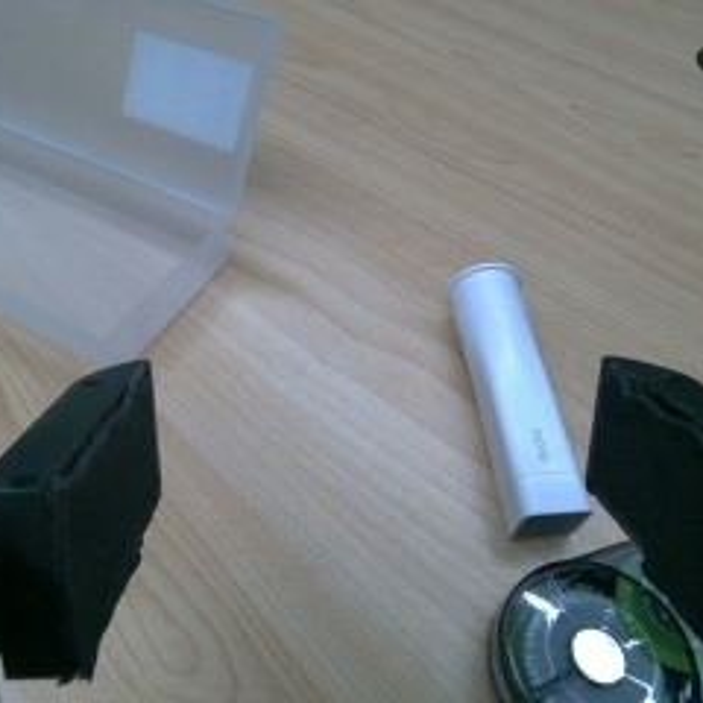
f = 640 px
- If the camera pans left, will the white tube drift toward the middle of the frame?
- no
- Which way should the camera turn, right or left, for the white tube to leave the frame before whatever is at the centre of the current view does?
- left
